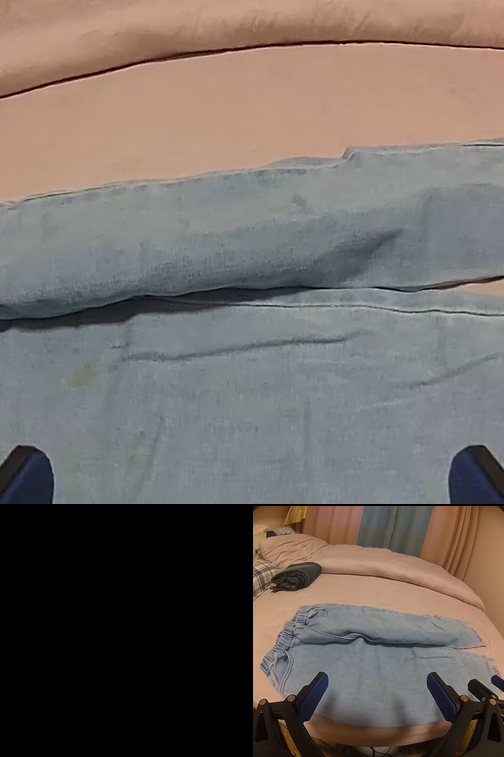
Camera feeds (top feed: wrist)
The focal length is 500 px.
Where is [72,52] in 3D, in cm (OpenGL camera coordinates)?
(-25.7, 29.5, -64.5)

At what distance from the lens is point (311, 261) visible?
0.844 feet

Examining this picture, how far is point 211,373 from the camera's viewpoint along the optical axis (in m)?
0.234

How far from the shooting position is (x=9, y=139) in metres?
0.534

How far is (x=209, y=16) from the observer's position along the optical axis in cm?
62.1

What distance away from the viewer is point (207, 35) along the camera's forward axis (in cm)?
63.0

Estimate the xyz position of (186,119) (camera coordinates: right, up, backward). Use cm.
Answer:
(-6.6, 13.4, -48.7)

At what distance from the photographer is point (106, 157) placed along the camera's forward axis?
1.462 ft

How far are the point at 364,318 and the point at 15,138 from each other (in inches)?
18.68

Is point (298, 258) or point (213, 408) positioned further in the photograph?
point (298, 258)

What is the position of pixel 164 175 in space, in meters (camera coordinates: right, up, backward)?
(-0.071, 0.063, -0.402)

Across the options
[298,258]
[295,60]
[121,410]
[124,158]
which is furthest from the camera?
[295,60]

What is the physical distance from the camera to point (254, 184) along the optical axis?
36.2cm

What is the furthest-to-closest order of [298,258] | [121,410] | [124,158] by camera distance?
[124,158], [298,258], [121,410]

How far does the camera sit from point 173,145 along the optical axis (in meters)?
0.445

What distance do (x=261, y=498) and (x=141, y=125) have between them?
405 mm

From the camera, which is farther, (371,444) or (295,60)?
(295,60)

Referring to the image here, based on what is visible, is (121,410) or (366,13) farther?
(366,13)

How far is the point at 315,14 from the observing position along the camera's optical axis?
23.77 inches

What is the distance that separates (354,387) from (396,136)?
26.6cm

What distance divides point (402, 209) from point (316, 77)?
32.7cm

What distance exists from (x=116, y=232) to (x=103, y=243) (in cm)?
2.7

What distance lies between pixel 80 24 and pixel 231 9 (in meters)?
0.222
